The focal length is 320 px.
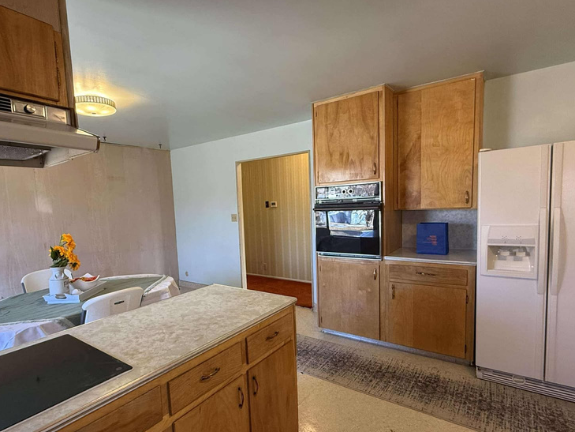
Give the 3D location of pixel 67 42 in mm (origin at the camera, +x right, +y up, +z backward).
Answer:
(-976, 759, -1341)

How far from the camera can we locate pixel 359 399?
7.20 ft

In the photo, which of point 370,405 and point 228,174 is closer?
point 370,405

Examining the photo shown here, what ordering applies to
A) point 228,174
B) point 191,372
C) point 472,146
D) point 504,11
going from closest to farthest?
1. point 191,372
2. point 504,11
3. point 472,146
4. point 228,174

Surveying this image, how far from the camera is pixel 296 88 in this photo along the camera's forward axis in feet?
9.24

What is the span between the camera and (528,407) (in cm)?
214

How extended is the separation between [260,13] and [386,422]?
248cm

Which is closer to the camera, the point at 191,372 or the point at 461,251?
the point at 191,372

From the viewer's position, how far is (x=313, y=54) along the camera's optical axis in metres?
2.24

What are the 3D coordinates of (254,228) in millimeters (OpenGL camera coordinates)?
(-696, -266, -6128)

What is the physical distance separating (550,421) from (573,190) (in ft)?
4.61

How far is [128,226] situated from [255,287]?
7.45ft

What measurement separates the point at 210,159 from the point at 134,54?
2717 millimetres

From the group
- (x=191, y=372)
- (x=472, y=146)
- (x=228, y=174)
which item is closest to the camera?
(x=191, y=372)

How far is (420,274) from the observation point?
2.73 m

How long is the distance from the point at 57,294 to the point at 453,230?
339 cm

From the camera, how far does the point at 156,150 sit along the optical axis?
502cm

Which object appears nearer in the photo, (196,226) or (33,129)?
(33,129)

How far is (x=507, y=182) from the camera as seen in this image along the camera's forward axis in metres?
2.34

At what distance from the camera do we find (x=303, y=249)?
546 centimetres

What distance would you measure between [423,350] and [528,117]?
2093mm

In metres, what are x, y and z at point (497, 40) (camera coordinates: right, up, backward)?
(1.31, 1.10, -2.26)

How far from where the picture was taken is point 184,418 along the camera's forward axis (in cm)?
104
